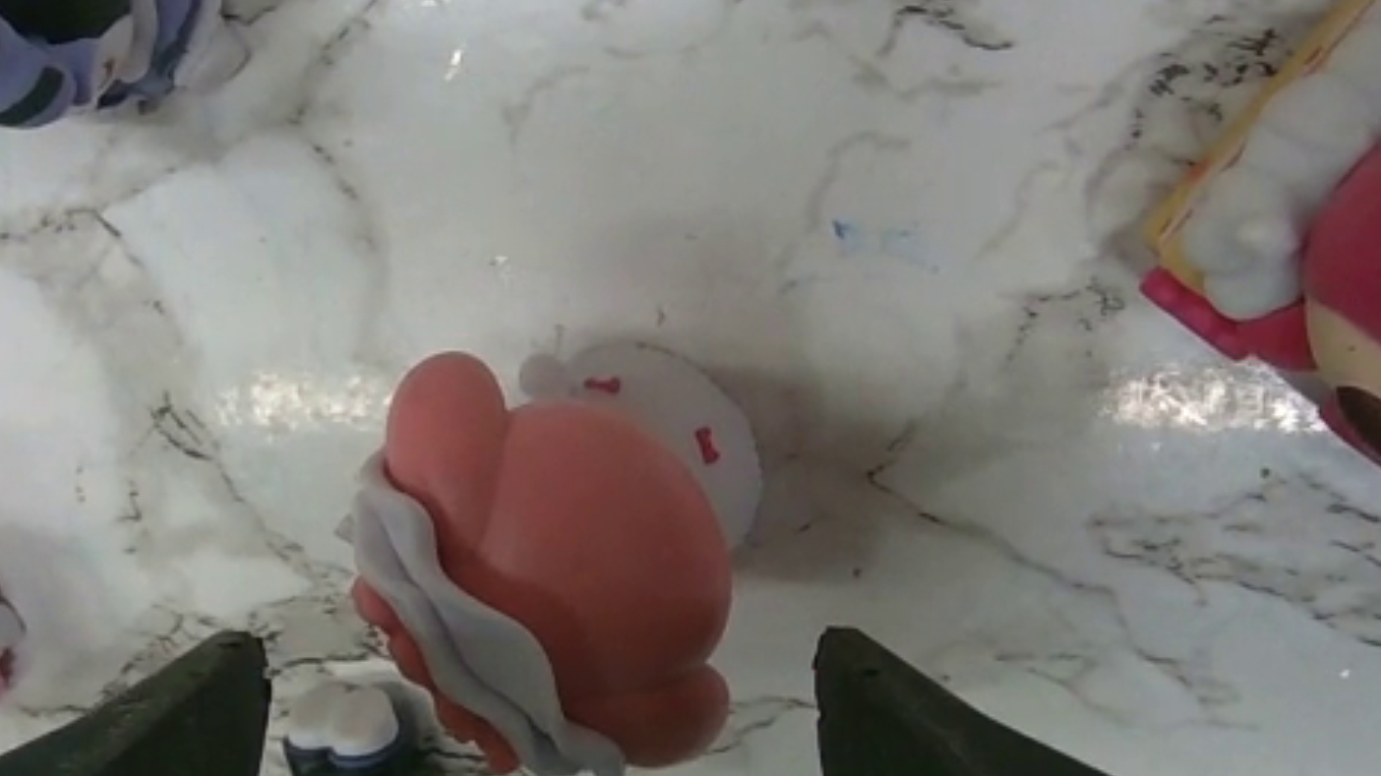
[INFO] the pink-and-white plastic toy at (538, 544) grip opening: 4.5 cm
[INFO] viewer distance to the red-pink roundish toy at (1338, 243): 10.7 cm
